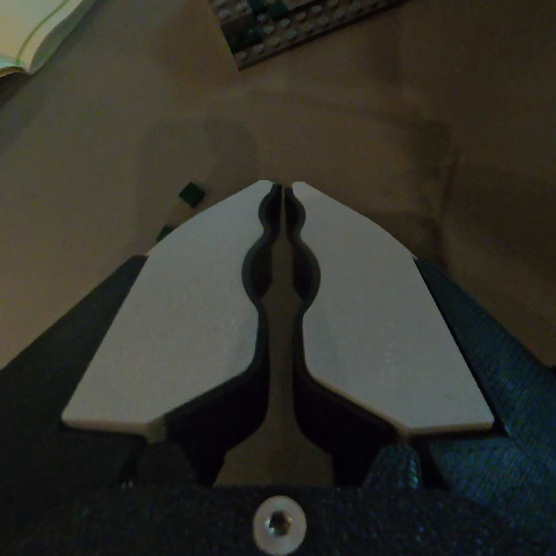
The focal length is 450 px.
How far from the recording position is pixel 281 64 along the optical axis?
19.2 centimetres

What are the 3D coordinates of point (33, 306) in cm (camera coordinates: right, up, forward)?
(-9.6, -0.9, 18.1)

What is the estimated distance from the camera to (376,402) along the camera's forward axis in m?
0.07

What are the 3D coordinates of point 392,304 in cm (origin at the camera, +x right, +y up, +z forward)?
(2.1, -0.4, 8.5)

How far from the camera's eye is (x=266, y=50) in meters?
0.19

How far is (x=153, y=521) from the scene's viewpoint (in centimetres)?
5.4

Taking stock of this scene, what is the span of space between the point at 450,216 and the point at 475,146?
0.104 ft

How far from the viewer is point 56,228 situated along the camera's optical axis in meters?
0.19

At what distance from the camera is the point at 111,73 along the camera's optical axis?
8.12 inches

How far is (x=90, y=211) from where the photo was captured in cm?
18.8

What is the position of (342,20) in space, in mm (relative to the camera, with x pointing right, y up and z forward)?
(30, 119, 189)

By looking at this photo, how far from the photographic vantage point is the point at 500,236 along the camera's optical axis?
0.16 meters

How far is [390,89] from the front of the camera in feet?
0.59

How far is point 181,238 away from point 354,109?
115 mm
